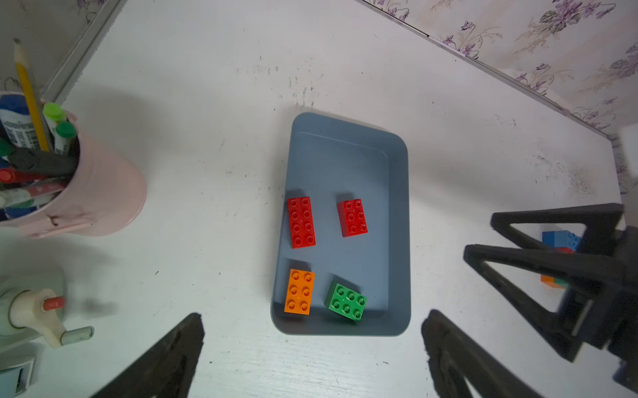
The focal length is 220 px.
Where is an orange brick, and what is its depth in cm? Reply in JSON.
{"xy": [302, 278], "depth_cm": 28.5}
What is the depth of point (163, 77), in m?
0.315
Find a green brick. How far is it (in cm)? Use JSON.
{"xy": [344, 301], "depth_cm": 29.4}
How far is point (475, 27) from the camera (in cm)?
49.4
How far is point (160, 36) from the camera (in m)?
0.327
